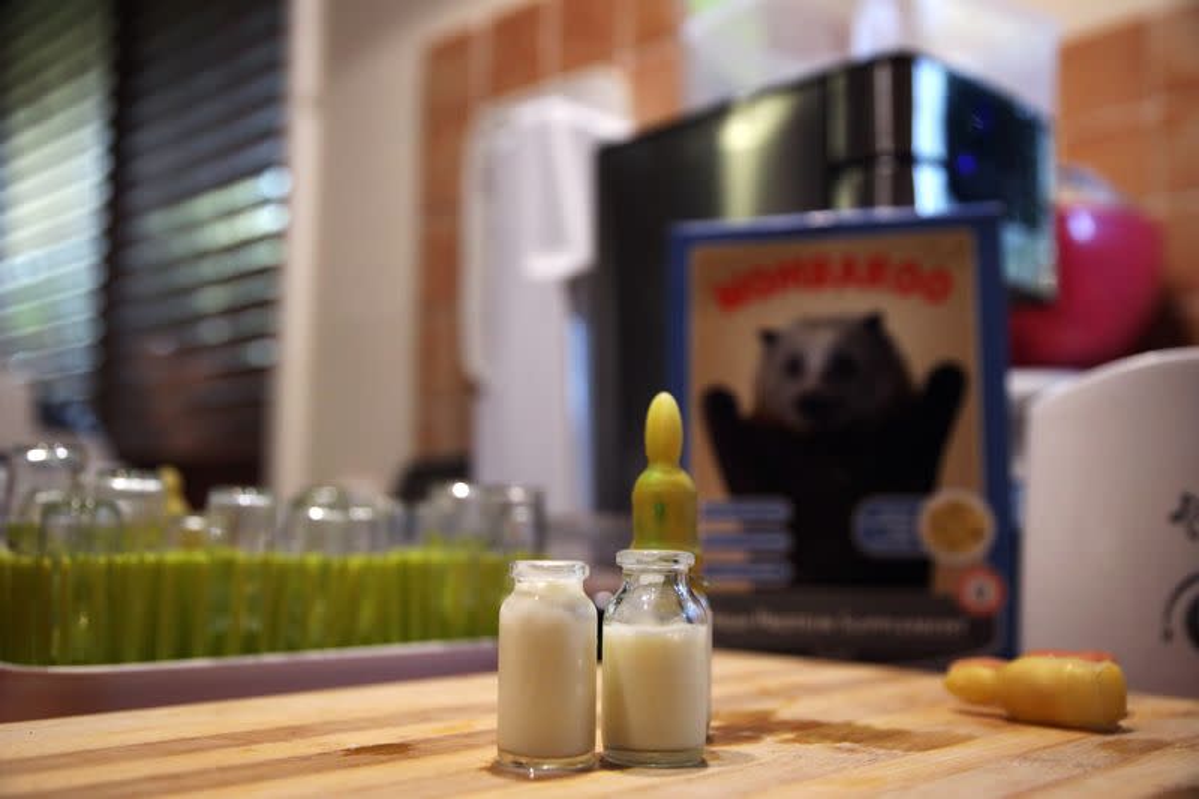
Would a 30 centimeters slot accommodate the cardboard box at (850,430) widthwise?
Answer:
yes
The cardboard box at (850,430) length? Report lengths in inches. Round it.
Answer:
Approximately 9 inches.
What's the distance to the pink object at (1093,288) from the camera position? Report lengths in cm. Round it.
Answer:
Estimated at 130 centimeters.
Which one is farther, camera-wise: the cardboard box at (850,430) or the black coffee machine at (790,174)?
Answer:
Probably the black coffee machine.
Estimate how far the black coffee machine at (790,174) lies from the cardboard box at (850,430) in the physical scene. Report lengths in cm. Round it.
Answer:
I get 25 centimeters.
